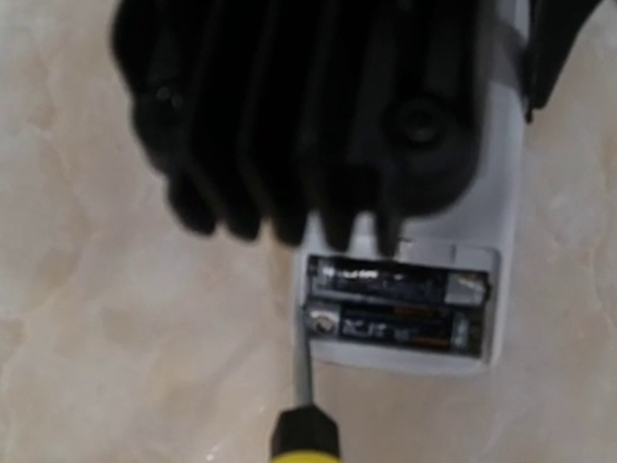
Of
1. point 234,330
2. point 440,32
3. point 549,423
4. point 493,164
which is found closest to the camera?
point 440,32

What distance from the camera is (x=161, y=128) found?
64 mm

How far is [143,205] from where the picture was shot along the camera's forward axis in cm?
18.5

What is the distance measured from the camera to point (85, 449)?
18.2 cm

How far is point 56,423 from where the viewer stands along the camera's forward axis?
0.180 metres

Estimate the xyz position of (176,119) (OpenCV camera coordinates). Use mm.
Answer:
(-11, -10, 63)

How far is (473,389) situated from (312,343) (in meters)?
0.056

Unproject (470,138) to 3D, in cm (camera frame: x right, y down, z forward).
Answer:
(1.4, -0.8, 6.2)

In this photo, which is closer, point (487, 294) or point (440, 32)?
point (440, 32)

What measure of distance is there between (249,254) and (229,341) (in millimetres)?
24

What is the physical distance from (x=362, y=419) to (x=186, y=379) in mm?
51

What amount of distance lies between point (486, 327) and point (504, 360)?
0.132 feet

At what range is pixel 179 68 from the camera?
6.3 centimetres

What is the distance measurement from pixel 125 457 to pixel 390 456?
2.93 inches

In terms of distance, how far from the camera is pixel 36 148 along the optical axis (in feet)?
0.582

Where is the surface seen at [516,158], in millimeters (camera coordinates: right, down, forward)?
(49, -17, 170)

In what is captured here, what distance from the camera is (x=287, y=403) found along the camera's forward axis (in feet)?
0.642

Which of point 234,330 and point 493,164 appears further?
point 234,330

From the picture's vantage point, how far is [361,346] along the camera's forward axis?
18.3cm

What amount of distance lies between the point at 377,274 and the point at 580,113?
89mm

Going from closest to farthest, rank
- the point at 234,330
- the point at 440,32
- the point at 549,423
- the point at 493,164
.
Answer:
the point at 440,32 → the point at 493,164 → the point at 234,330 → the point at 549,423

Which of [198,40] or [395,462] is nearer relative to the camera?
[198,40]

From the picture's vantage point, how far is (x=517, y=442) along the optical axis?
0.214 m
